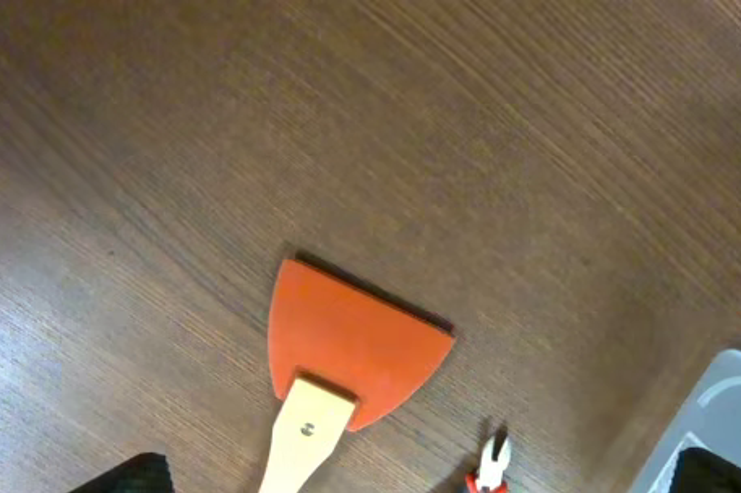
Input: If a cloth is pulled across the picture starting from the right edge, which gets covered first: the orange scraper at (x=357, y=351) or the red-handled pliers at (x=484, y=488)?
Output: The red-handled pliers
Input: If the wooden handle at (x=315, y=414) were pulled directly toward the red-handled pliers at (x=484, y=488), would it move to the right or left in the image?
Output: Right
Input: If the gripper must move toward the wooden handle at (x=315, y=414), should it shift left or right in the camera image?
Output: Left
